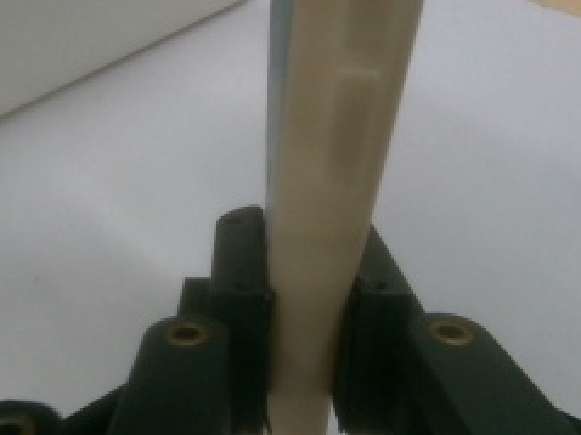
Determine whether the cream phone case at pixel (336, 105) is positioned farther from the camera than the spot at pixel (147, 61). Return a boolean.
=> False
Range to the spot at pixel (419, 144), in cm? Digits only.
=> 28.4
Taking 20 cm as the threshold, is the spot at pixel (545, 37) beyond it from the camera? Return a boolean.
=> True
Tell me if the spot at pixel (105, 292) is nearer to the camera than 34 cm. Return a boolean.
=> True
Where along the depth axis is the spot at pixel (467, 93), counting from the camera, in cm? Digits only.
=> 31.2
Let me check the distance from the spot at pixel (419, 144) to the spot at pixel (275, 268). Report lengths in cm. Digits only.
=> 22.3
